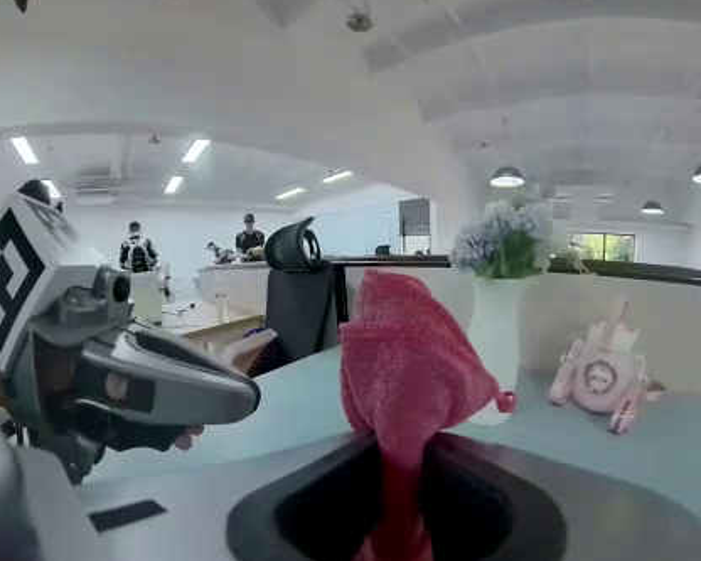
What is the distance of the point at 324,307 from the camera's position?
0.693 m

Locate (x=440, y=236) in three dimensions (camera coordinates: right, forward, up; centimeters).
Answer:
(185.9, 506.6, 95.2)

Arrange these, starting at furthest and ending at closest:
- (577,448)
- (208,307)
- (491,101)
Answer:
(491,101)
(208,307)
(577,448)

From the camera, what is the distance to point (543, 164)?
389.0cm

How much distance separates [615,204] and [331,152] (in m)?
5.577

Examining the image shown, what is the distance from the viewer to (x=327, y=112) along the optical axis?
2.862 m

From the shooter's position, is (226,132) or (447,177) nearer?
(226,132)

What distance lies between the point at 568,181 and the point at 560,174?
0.759 feet

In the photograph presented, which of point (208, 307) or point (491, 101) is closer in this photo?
point (208, 307)

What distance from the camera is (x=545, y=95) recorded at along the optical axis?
100.02 inches

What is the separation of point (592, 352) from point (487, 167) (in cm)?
559.0

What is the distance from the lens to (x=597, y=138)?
8.858 feet

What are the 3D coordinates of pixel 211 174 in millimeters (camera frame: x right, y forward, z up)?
(-2656, 4548, 1998)

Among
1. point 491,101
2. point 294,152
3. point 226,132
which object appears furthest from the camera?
point 491,101

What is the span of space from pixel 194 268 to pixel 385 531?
563.3 cm

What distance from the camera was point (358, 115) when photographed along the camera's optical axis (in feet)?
10.287

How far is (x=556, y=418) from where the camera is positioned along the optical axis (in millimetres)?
292

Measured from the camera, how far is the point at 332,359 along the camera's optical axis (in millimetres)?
652

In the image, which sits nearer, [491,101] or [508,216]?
[508,216]

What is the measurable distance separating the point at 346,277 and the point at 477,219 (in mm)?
581

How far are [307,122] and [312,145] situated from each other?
0.276 m

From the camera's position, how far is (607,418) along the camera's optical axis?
0.810 feet

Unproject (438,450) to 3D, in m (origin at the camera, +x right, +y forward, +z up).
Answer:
(0.029, 0.074, -0.060)
